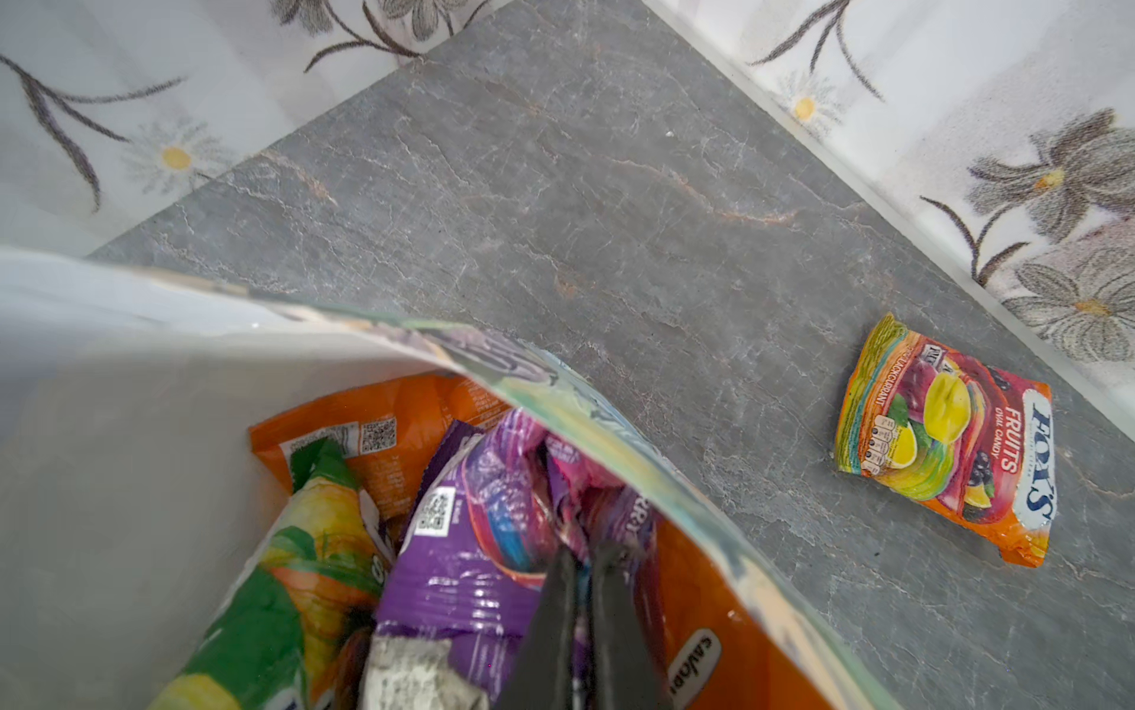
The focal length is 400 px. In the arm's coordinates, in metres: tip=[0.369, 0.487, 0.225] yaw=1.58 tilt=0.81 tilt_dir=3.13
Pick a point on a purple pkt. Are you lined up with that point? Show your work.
Purple pkt: pixel (466, 584)
Spot straight below the gripper: (579, 572)
Gap right in the picture ~ -0.027 m
Gap up in the picture ~ -0.003 m
Picture right, in the arm's axes = (cos(yaw), sin(yaw)) = (cos(1.58), sin(1.58)) = (-0.009, 1.000)
Picture up, in the arm's axes = (-sin(yaw), cos(yaw)) = (-1.000, -0.009)
Move = gap right * picture right + gap up * picture up = -0.027 * (-0.009, 1.000) + (-0.003) * (-1.000, -0.009) = (0.003, -0.027) m
Goal = tip + move = (0.369, 0.487) + (0.003, -0.027) = (0.372, 0.460) m
Length of the move = sqrt(0.003**2 + (-0.027)**2) = 0.027 m
Lined up (within 0.02 m)? 0.027 >= 0.02, so no
